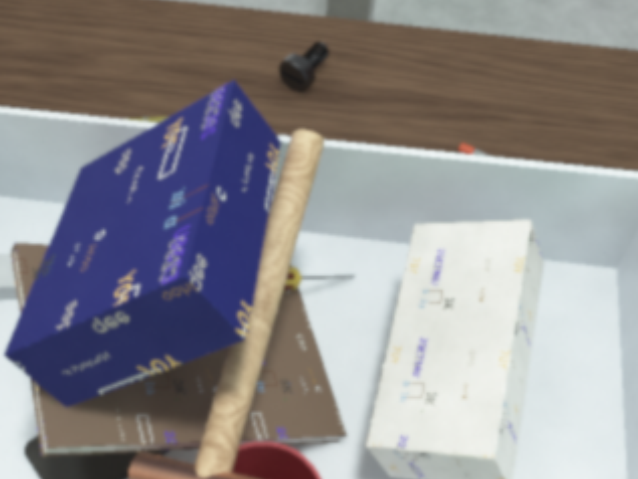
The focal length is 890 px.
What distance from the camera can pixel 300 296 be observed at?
767 millimetres

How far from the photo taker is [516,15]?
2.399 metres

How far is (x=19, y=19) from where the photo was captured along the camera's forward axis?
39.51 inches

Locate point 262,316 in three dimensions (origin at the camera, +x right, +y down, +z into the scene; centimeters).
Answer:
(-3.9, 5.3, 60.9)

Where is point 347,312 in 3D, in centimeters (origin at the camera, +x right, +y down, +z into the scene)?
(2.4, 6.5, 78.3)

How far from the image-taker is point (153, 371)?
55.0 cm

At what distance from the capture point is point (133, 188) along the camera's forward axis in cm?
61.5

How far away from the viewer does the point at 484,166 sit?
0.739 metres

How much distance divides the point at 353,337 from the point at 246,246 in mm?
229

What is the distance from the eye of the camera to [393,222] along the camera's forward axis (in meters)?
0.808

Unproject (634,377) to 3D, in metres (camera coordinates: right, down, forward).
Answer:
(0.245, 0.110, 0.725)

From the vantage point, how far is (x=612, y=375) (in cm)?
75.8

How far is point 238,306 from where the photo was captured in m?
0.530
